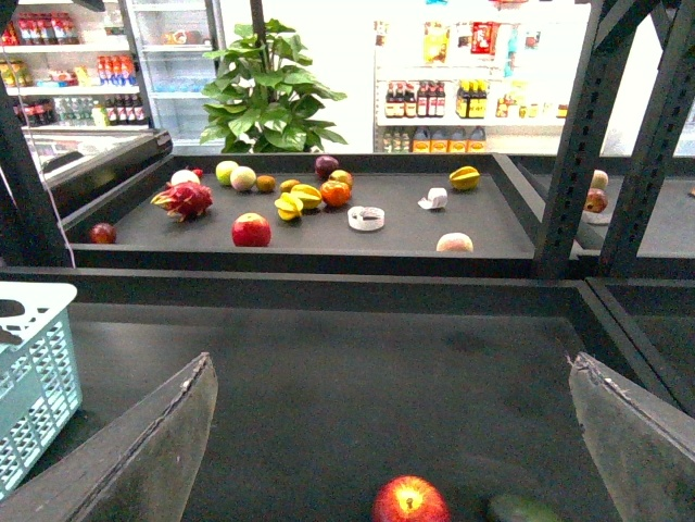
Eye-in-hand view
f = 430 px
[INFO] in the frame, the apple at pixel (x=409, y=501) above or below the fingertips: Below.
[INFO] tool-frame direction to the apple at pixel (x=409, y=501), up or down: Down.
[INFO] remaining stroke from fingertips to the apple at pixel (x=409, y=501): 7.3 inches.
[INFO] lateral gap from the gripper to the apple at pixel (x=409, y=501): 2.2 inches to the right.
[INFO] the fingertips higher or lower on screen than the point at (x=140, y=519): Higher.
